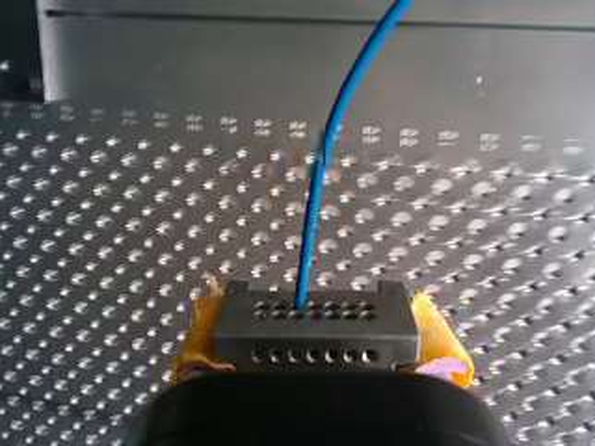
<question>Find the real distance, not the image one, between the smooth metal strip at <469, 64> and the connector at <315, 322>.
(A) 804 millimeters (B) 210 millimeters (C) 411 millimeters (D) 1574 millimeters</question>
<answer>(B)</answer>
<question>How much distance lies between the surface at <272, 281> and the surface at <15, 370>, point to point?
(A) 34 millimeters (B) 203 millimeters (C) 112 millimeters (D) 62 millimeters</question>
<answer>(B)</answer>
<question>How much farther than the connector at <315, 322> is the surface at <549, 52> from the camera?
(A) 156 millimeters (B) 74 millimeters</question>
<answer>(A)</answer>
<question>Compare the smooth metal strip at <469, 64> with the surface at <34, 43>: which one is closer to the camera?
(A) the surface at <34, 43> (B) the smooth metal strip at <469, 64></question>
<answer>(B)</answer>
